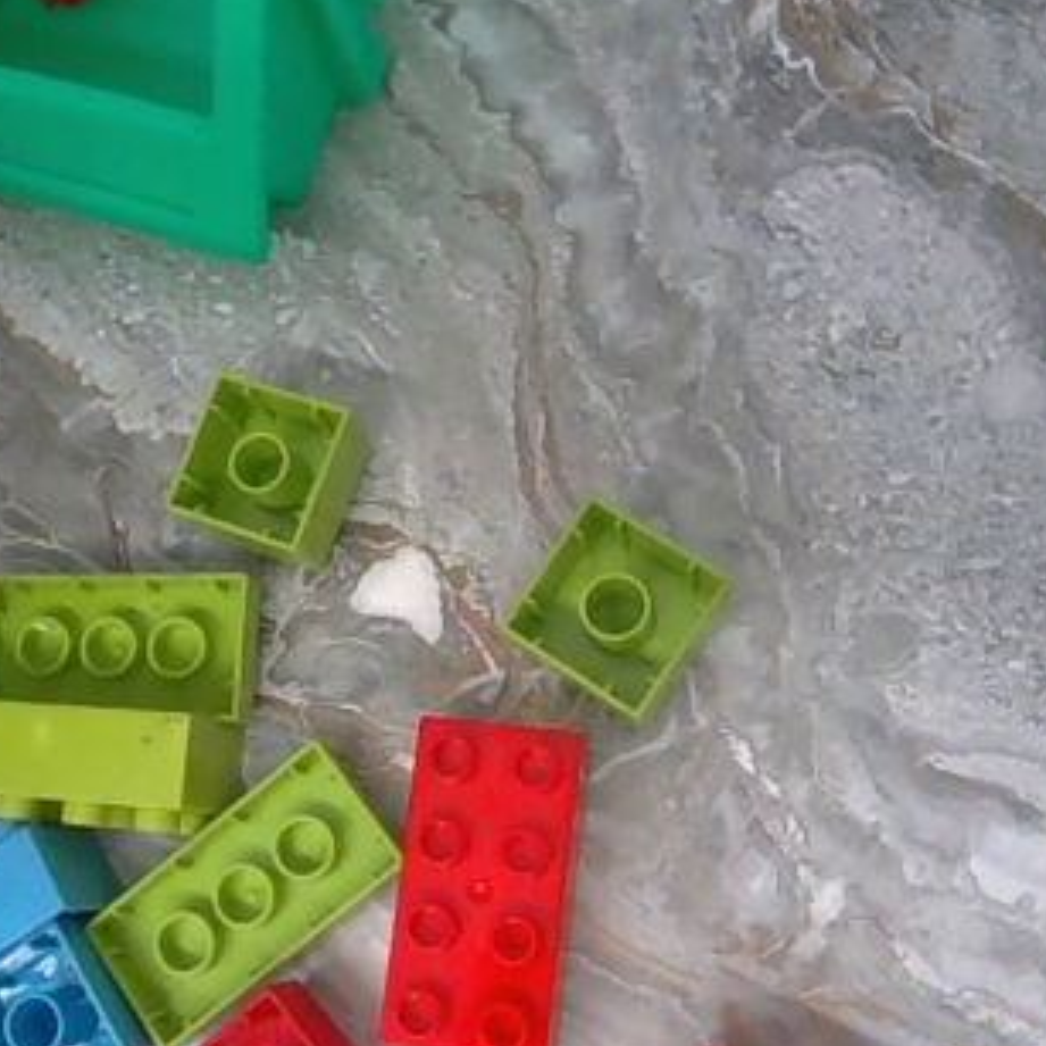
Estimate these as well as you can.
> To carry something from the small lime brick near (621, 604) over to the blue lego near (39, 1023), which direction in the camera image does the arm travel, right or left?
left
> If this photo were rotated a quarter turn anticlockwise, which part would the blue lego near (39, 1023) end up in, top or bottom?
bottom
